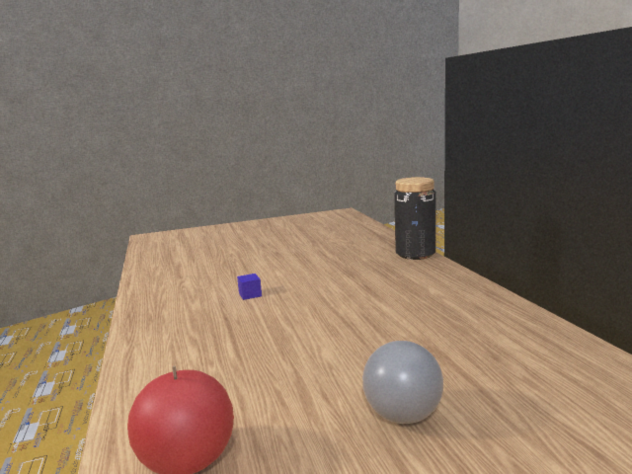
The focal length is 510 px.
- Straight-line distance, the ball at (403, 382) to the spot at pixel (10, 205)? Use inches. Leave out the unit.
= 96.5
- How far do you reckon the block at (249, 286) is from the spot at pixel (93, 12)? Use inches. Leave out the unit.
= 88.8
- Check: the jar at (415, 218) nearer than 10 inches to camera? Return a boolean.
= false
